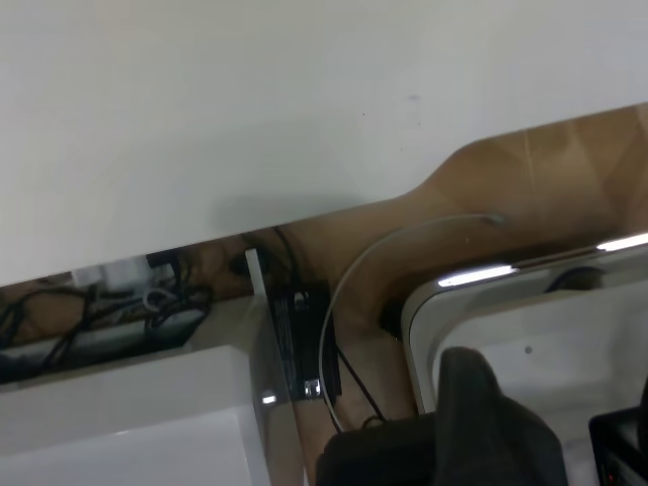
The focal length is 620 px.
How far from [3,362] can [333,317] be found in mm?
618

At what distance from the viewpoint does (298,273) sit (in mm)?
1267

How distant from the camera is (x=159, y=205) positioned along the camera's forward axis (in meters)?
0.40

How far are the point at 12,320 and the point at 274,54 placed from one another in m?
1.01

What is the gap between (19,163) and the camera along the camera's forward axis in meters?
0.40

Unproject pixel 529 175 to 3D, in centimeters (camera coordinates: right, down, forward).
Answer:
(40.8, -15.4, 128.5)

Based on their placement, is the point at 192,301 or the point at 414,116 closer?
the point at 414,116

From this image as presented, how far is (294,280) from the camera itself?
1266mm

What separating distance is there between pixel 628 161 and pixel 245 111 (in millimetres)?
1110

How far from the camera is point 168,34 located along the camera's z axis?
395mm

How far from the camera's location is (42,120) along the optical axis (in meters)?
0.40

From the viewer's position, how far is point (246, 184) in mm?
405

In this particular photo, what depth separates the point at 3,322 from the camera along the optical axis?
1.19m

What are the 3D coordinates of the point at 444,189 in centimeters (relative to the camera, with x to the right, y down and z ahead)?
(23.5, -12.5, 128.0)

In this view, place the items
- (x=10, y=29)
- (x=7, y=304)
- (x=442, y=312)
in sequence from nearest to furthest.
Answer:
(x=10, y=29) → (x=442, y=312) → (x=7, y=304)

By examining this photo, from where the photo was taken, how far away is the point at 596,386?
75.0 centimetres

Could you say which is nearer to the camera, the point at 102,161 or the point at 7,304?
the point at 102,161

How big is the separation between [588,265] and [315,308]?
1.816 feet

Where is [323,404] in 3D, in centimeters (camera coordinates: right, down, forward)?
(-1.5, 31.6, 127.1)

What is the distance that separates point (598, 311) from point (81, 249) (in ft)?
1.93

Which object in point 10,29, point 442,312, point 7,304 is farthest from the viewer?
point 7,304
